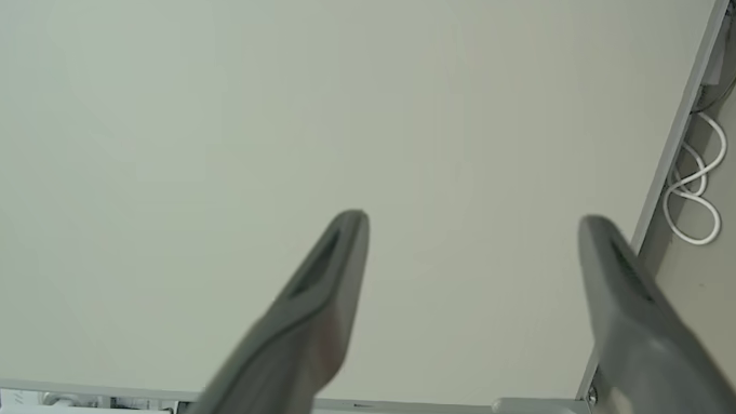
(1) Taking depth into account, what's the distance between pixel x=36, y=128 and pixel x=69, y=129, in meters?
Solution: Just about 0.043m.
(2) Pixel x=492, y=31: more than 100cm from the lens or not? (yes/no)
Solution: no
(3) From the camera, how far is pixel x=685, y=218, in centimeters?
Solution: Estimated at 78.4cm.
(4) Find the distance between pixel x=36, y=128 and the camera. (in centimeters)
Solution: 79.1cm, roughly.
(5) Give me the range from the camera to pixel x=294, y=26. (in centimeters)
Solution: 69.7cm, roughly.
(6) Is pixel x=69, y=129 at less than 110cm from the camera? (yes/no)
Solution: yes
